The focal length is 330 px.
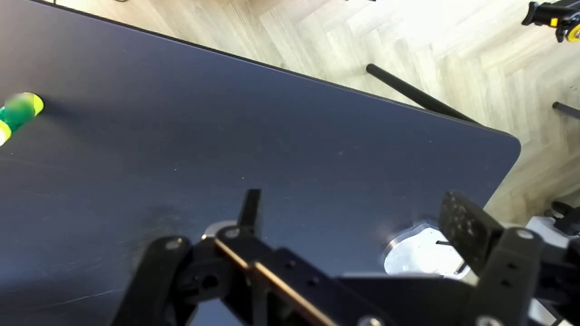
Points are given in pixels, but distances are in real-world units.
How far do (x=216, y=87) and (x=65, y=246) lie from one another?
16.33 inches

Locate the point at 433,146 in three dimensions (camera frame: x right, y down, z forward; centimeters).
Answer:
(29.8, -3.9, 69.6)

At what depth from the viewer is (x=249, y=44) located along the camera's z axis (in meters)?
1.254

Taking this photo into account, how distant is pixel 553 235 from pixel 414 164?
1959 mm

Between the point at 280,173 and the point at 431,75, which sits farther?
the point at 431,75

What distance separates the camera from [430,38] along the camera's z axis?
4.638ft

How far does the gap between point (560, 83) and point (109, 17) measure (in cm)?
206.5

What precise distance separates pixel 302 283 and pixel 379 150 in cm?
61.2

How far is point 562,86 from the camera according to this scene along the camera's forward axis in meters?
1.704

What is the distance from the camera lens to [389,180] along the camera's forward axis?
0.715 metres

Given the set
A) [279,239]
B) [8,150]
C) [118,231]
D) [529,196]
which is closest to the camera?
[8,150]

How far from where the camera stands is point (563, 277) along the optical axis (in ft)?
0.363

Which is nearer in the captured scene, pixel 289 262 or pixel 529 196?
pixel 289 262

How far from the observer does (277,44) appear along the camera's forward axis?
1.279 m

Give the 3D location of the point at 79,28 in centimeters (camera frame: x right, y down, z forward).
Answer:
(-28.7, -18.4, 45.1)

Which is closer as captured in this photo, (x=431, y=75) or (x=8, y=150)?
(x=8, y=150)

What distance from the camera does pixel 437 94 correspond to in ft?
5.098

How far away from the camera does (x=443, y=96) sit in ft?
5.142

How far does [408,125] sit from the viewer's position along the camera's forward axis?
654 millimetres

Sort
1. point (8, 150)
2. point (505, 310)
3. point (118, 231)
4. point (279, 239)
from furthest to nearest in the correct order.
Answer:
point (279, 239)
point (118, 231)
point (8, 150)
point (505, 310)

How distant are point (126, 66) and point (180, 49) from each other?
8.2 cm

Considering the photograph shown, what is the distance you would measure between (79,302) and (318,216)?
0.525 meters

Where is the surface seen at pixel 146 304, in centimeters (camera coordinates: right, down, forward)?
(-3.6, 3.5, 8.3)
